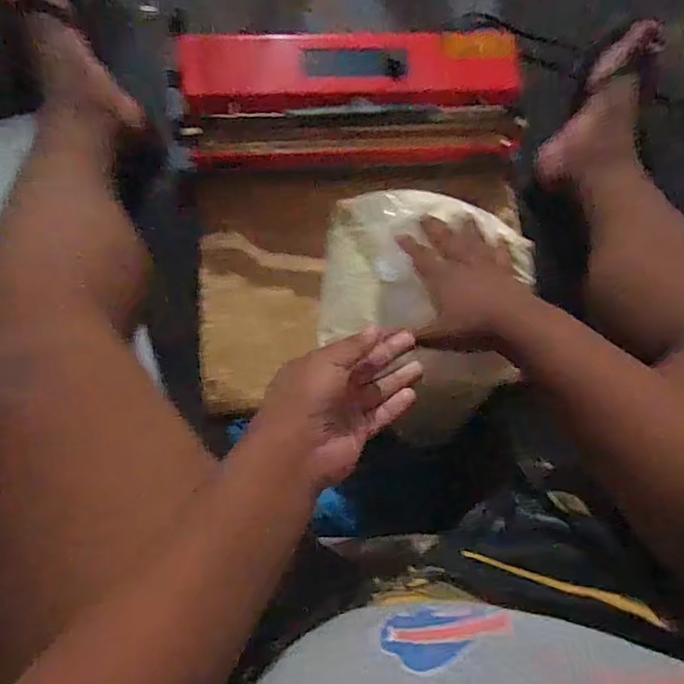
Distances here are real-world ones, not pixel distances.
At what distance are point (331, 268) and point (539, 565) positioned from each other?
1.200ft

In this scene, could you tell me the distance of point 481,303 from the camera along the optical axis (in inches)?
19.12

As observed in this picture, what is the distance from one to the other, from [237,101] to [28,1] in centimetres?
28.7

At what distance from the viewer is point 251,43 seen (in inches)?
24.31

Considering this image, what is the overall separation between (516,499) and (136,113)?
0.652 metres

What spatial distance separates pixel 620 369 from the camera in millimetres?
409

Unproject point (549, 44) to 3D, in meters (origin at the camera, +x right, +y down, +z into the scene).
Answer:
(0.330, -0.472, 0.831)

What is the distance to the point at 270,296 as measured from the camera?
0.698m

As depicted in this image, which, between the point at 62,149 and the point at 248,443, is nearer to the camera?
the point at 248,443

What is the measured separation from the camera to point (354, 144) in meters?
0.685

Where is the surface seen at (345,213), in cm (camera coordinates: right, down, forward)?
(0.4, -14.5, 59.1)

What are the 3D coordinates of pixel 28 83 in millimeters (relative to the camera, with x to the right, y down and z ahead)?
(-391, -323, 653)

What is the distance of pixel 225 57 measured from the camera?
614 mm

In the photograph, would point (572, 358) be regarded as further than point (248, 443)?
Yes

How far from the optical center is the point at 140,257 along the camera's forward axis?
547mm

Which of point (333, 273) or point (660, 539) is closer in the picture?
point (660, 539)

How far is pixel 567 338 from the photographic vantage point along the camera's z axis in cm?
43.7

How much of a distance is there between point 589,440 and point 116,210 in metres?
0.505

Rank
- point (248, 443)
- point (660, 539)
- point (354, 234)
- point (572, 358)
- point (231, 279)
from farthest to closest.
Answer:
point (231, 279) → point (354, 234) → point (572, 358) → point (660, 539) → point (248, 443)

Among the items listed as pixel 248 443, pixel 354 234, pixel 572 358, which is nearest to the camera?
pixel 248 443

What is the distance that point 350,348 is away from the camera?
0.397 metres

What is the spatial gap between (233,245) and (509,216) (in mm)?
383

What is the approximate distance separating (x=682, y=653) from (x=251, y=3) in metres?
0.900
